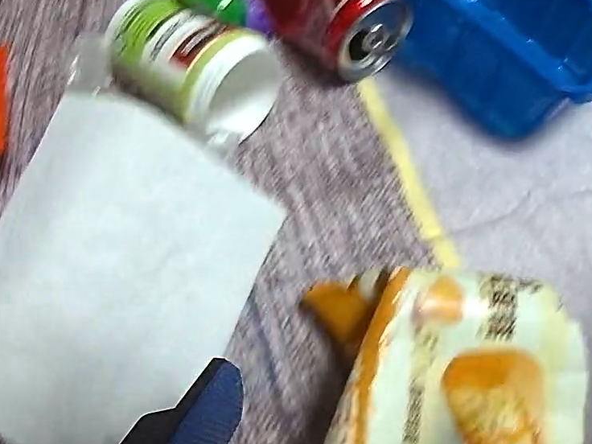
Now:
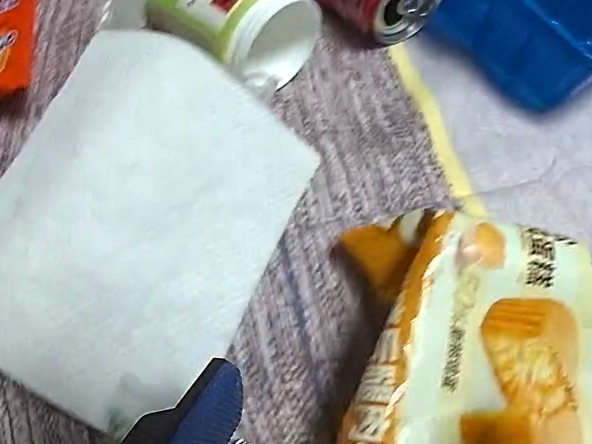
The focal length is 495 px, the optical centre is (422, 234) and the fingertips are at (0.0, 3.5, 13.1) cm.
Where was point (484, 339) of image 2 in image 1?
[446, 393]
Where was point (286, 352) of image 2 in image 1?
[259, 406]
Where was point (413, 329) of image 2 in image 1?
[372, 390]
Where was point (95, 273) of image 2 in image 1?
[75, 340]
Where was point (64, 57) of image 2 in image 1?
[39, 114]
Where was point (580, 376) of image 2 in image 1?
[547, 422]
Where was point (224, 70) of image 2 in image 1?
[183, 131]
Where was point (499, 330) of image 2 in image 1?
[462, 382]
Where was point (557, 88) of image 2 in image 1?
[529, 116]
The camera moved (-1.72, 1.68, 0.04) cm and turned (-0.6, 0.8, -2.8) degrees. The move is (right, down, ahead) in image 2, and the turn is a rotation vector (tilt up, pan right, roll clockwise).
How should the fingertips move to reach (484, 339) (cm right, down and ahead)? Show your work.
In image 1: (446, 393)
Lens distortion: small
Without the rotation = (446, 393) rotated by (0.6, -0.8, 2.8) degrees = (431, 388)
Disparity in x = 431 - 484 = -53 px
Pixels from centre = 431 - 422 = 9 px
Depth = (focal length * move right - pixels from centre * move ahead) / disparity = (495 * (-1.72) - 9 * 0.04) / (-53) = (-851.4 - 0.36) / (-53) = -851.76 / (-53) = 16.1 cm
Right of the camera = (x - centre x) * depth / focal length = (484 - 422) * 16.1 / 495 = 2.0 cm
Down from the camera = (y - centre y) * depth / focal length = (339 - 234) * 16.1 / 495 = 3.4 cm
Offset = (right, down, depth) - fingertips = (2.0, 3.4, 16.1) - (0.0, 3.5, 13.1) = (2.0, -0.1, 3.0) cm
Between the fingers? no
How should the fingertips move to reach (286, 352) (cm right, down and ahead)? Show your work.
In image 1: (259, 406)
Lens distortion: too large to triangulate
Depth ≈ 16.9 cm
Right of the camera ≈ -4.9 cm
Down from the camera ≈ 4.2 cm
Offset = (right, down, depth) - fingertips = (-4.9, 4.2, 16.9) - (0.0, 3.5, 13.1) = (-4.9, 0.7, 3.8) cm
Between the fingers? no
